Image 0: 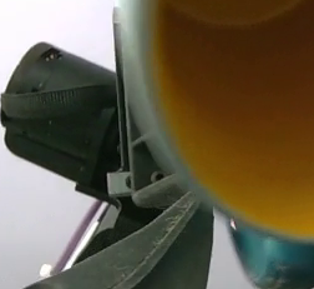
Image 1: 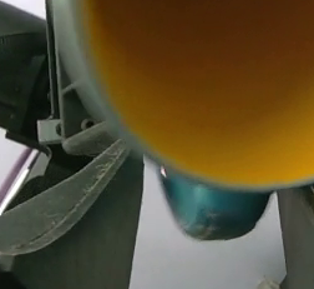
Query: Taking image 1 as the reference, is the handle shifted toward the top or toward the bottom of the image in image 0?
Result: toward the bottom
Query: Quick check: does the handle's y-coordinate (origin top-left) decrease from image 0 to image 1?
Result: yes
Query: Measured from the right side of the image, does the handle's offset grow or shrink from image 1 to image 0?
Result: shrink
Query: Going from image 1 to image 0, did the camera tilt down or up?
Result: up
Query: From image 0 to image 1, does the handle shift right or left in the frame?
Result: left
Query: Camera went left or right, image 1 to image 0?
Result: left
